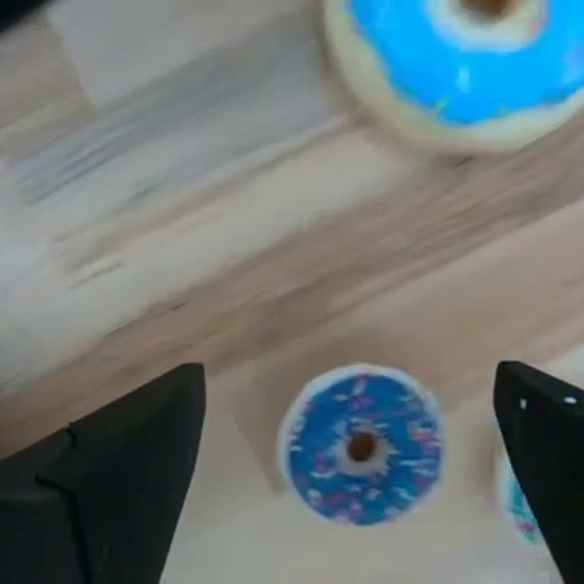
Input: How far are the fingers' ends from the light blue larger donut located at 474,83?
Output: Distance is 8.4 cm.
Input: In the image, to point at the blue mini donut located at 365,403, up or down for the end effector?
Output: It's down.
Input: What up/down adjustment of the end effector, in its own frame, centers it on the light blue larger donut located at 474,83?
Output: Move 6.1 cm up.
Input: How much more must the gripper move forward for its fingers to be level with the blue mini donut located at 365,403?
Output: 3.7 cm in the pointing direction.
